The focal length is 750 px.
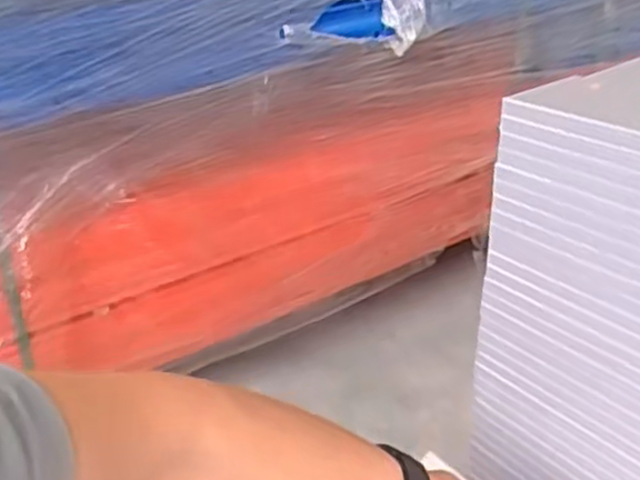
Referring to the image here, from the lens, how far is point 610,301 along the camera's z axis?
55.0 cm

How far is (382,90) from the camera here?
3.865ft

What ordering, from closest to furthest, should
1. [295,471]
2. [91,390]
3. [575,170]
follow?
[91,390]
[295,471]
[575,170]

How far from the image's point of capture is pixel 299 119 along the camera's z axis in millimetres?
1101

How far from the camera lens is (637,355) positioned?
21.52 inches

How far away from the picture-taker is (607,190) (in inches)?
20.48

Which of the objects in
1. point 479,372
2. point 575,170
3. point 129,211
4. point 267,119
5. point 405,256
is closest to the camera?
point 575,170

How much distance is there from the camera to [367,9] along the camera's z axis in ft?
3.60

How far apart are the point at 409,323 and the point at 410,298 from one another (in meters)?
0.05

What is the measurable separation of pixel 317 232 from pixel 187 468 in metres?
0.87

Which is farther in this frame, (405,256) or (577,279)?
(405,256)

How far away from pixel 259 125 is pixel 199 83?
4.68 inches

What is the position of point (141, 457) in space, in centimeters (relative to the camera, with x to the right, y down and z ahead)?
(-8.2, 9.9, 33.4)

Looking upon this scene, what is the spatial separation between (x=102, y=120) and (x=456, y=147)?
65.4cm

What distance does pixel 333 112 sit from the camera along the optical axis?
1.14 metres

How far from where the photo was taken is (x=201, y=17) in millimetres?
955

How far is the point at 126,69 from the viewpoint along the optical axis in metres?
0.90

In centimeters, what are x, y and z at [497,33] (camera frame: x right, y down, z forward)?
(28.1, -33.5, 127.4)

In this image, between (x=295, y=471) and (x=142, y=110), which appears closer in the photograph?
(x=295, y=471)

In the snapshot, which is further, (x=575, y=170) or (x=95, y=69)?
(x=95, y=69)

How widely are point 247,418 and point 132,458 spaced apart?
6.6 cm

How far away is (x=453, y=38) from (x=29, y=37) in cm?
68.2

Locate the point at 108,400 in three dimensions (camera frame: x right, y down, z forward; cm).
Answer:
(-9.7, 7.3, 33.1)
